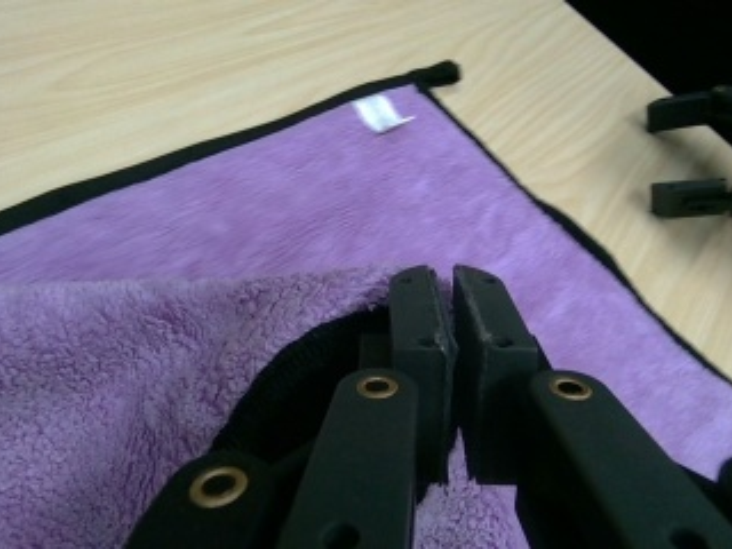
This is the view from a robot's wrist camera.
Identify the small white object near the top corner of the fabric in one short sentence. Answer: It is a white fabric tag.
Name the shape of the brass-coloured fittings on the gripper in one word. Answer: Round
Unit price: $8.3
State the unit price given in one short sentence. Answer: The unit price is $8.3.
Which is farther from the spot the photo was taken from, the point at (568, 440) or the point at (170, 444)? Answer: the point at (170, 444)
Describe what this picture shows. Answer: A black robotic gripper is holding the edge of a purple fleece cloth with black trim, which lies partly folded on a light wood-grain table, while another black gripper is partly visible at the right.
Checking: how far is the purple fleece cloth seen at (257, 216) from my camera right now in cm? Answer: 21.0 cm
